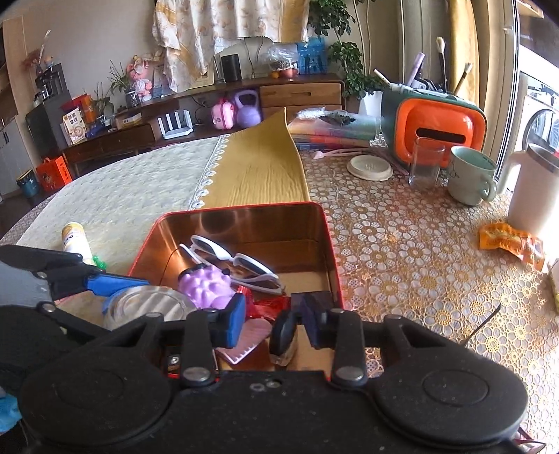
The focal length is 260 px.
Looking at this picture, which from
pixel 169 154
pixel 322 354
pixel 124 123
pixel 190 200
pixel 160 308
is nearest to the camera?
pixel 160 308

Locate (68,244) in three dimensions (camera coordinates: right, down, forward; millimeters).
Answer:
(-301, 9, 291)

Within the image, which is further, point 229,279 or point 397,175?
point 397,175

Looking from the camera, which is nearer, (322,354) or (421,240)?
(322,354)

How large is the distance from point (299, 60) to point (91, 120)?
1952mm

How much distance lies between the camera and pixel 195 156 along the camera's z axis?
1.830ft

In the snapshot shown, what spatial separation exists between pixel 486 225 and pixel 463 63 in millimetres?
1246

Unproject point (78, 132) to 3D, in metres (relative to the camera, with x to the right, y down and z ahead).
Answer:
(-1.856, -1.002, 1.783)

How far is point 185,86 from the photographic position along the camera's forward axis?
163.5 centimetres

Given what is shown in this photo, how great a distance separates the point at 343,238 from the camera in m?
0.315

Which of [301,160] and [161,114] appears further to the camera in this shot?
[161,114]

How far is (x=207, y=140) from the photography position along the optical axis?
24.88 inches

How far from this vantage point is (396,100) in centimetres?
36.3

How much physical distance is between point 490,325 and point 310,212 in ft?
0.771

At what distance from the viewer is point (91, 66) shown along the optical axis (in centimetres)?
153.5

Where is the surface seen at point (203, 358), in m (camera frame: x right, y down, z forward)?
(-0.019, 0.032, 0.063)

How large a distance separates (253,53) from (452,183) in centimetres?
179.4

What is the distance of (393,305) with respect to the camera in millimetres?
234

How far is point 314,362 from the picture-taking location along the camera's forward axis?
20.0 cm

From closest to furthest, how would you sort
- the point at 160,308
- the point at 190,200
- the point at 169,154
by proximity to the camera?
the point at 160,308
the point at 190,200
the point at 169,154

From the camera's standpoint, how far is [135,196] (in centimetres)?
45.8

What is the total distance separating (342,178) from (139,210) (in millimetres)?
354

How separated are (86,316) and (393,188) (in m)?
0.481
